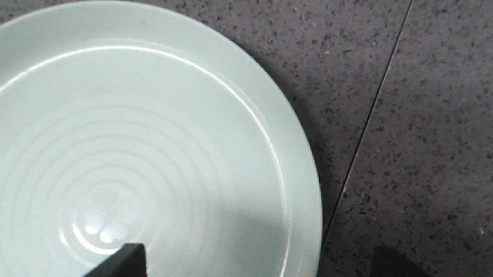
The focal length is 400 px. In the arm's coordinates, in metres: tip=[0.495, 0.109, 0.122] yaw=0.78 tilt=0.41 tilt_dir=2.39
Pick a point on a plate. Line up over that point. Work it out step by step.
Plate: at (148, 133)
Spot straight below the gripper: (259, 250)
Offset right in the picture ≈ -0.049 m
Offset up in the picture ≈ 0.050 m
Picture right, in the arm's axes = (cos(yaw), sin(yaw)) = (cos(0.78), sin(0.78)) = (0.711, 0.703)
Picture up, in the arm's axes = (-sin(yaw), cos(yaw)) = (-0.703, 0.711)
Move = offset right * picture right + offset up * picture up = -0.049 * (0.711, 0.703) + 0.050 * (-0.703, 0.711) = (-0.070, 0.001) m
New position = tip + move = (0.495, 0.109) + (-0.070, 0.001) = (0.425, 0.110) m
Distance to move = sqrt((-0.070)^2 + 0.001^2) = 0.070 m
Lined up before the move (within 0.02 m)? 0.070 >= 0.02, so no
